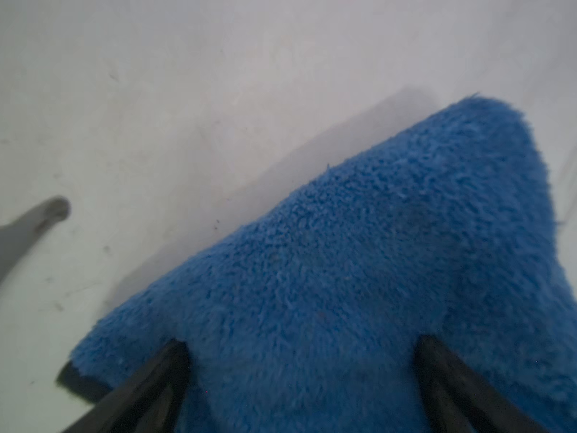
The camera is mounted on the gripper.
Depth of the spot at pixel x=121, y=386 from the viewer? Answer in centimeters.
6.8 cm
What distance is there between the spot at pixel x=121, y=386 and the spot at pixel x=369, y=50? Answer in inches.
5.8 in
